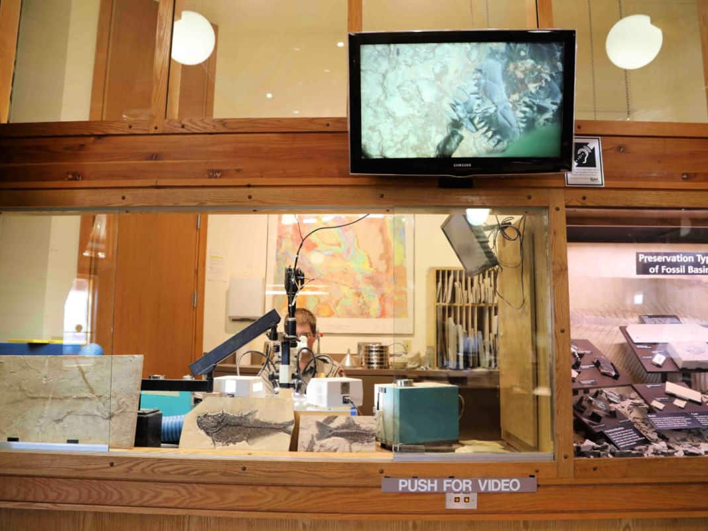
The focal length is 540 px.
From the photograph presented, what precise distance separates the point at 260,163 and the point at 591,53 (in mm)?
1681

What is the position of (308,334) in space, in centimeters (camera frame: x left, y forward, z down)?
(45, 522, 67)

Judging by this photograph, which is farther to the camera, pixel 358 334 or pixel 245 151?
pixel 358 334

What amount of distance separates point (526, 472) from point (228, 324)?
423 centimetres

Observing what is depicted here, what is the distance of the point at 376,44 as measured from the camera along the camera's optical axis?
2175 mm

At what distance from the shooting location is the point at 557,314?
229 cm

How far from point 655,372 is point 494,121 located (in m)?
1.36

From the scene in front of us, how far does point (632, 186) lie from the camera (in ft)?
7.77

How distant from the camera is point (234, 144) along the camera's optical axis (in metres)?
2.43

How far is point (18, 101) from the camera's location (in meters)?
2.67

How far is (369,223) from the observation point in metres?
5.57

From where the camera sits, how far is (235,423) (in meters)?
2.36

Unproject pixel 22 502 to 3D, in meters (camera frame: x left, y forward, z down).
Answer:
(1.40, 2.26, 1.00)

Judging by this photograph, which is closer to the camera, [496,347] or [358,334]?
[496,347]

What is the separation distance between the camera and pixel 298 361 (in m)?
3.18

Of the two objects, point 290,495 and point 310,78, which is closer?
point 290,495

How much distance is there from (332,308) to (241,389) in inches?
134

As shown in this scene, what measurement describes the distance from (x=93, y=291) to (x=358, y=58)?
1671 millimetres

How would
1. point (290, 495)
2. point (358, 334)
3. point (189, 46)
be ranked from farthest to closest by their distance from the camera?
point (358, 334), point (189, 46), point (290, 495)

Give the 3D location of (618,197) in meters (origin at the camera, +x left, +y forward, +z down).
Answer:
(-1.16, 2.37, -0.30)

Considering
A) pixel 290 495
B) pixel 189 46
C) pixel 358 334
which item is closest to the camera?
pixel 290 495

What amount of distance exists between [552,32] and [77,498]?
2708 millimetres

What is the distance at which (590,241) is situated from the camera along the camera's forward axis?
2442mm
